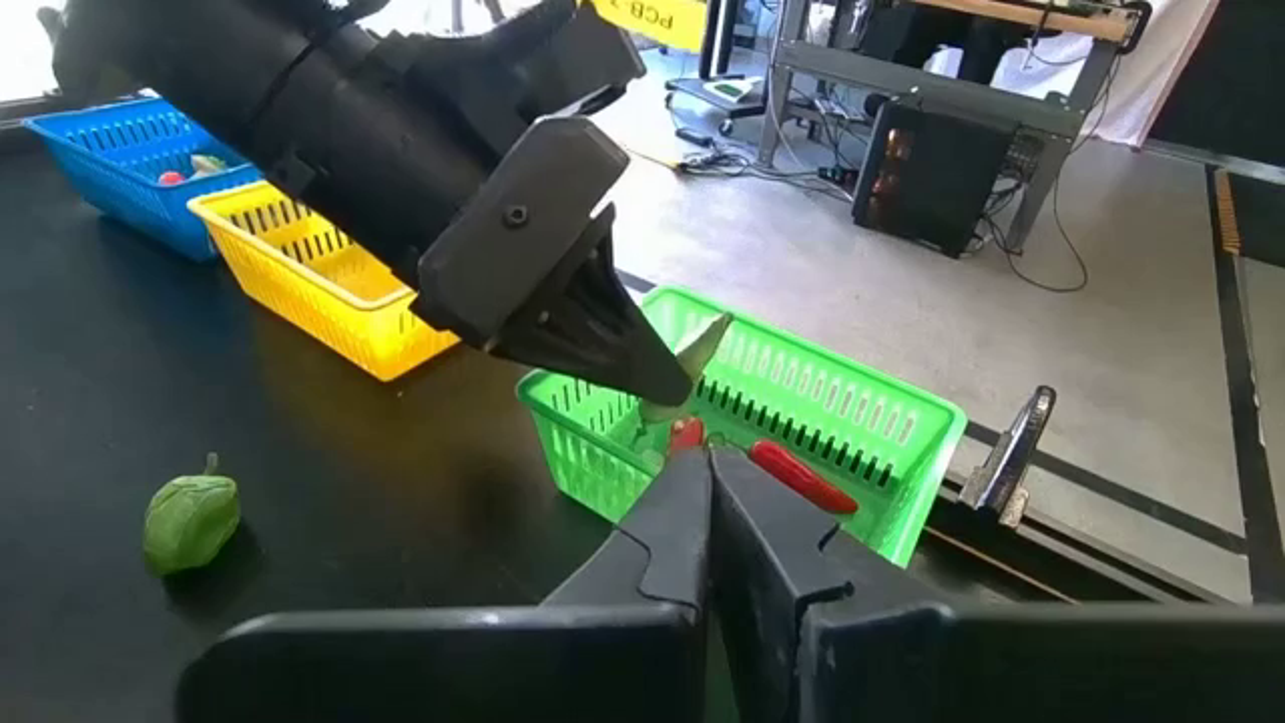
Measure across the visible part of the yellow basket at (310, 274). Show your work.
Physical span ≈ 15.0 cm
Edges: (203, 197), (429, 359)
Apparent span = √((429 − 203)² + (359 − 197)²) = 278 px
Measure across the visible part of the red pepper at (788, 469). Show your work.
Physical span ≈ 5.2 cm
Edges: (753, 444), (851, 513)
Apparent span = √((851 − 753)² + (513 − 444)²) = 120 px
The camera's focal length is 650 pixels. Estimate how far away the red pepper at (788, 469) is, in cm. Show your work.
Depth = focal length × physical span ÷ apparent span = 650 × 5.2 ÷ 120 = 28.2 cm
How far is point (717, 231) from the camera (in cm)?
248.6
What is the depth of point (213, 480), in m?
0.245
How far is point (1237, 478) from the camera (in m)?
1.677
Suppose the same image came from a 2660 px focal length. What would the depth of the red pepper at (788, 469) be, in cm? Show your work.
Depth = focal length × physical span ÷ apparent span = 2660 × 5.2 ÷ 120 = 115.3 cm
